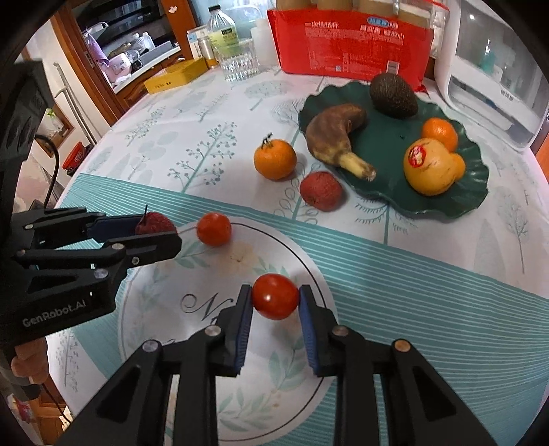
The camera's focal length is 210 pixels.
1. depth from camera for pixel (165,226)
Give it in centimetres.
12.9 cm
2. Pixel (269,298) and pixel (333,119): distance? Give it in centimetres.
15.3 cm
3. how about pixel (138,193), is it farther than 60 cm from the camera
no
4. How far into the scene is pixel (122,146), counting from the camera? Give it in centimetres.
31.2 cm
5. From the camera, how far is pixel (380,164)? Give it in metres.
0.185 m
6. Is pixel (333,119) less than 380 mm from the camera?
yes
